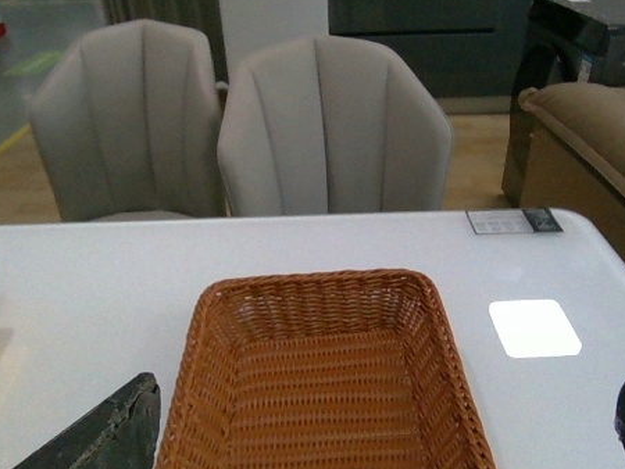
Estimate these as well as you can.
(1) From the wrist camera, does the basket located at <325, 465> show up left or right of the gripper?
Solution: Left.
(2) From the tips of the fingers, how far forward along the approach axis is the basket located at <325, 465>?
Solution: Roughly 239mm.
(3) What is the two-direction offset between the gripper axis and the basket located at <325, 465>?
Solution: 23mm left, 304mm down.
